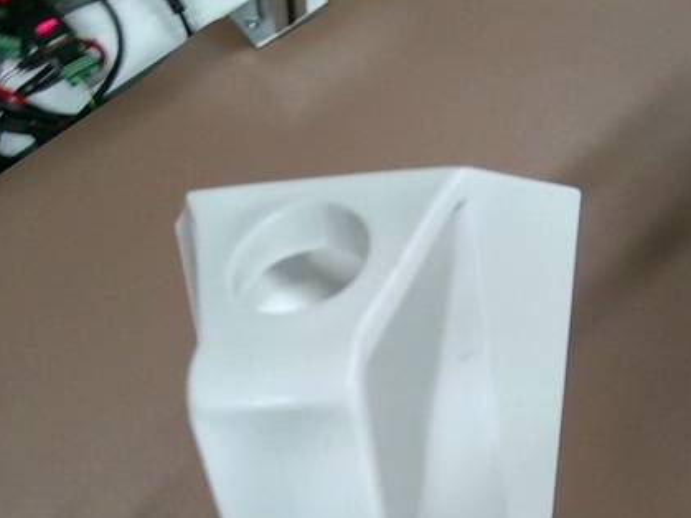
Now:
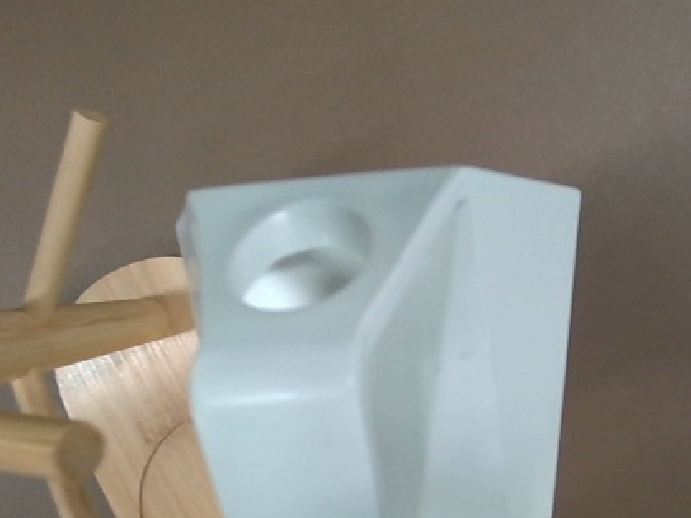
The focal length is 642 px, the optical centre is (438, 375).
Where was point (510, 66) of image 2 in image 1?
hidden
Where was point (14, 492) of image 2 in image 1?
out of view
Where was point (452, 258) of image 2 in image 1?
moved
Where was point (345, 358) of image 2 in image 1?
moved
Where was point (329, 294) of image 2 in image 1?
moved
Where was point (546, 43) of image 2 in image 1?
hidden
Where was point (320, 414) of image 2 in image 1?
moved
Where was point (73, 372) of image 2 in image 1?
out of view
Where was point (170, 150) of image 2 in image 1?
out of view
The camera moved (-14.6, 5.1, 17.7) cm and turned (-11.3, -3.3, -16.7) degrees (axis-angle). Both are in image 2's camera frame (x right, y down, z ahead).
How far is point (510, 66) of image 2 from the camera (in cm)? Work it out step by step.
In image 1: hidden, so can't triangulate
Depth ≈ 36.5 cm
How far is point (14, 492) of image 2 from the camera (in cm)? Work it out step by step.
In image 1: out of view, so can't triangulate
Depth ≈ 37.3 cm
